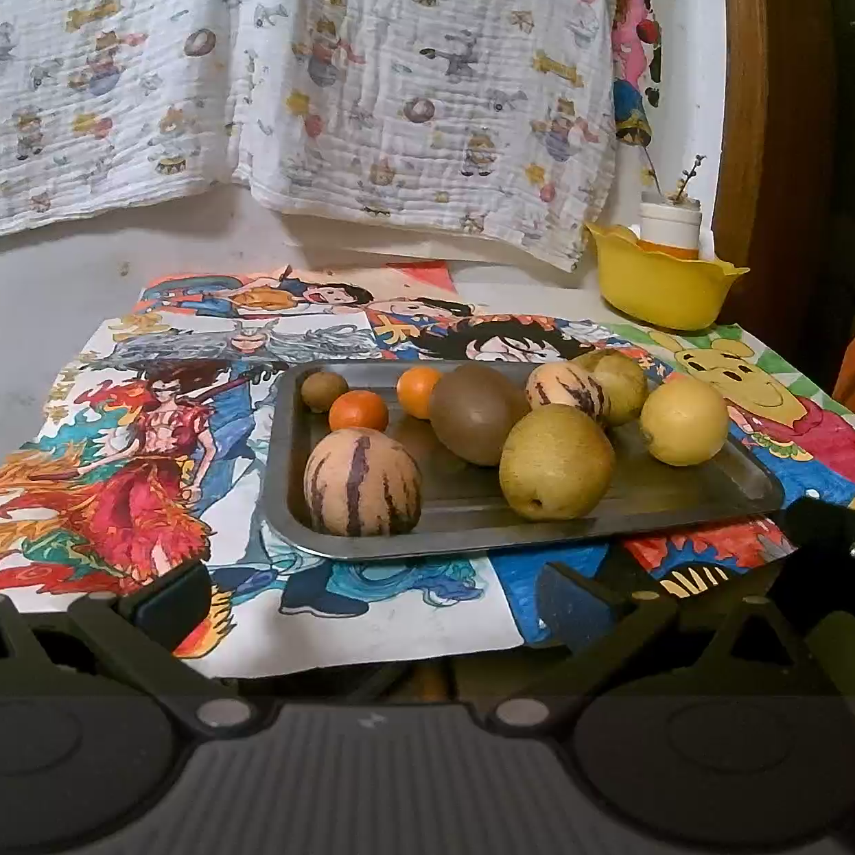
Depth-wise, which is further back, the printed cloth at (246, 90) or the lemon at (683, 420)? Answer: The printed cloth
Depth-wise, which is further back, the yellow pear at (556, 462) or the large kiwi at (474, 414)? Answer: The large kiwi
Depth-wise, which is further back, the yellow bowl at (659, 292) or the striped melon-like fruit at (362, 482)? Answer: The yellow bowl
Hey, how wide's the striped melon-like fruit at (362, 482)? Roughly is fine. Answer: 2 inches
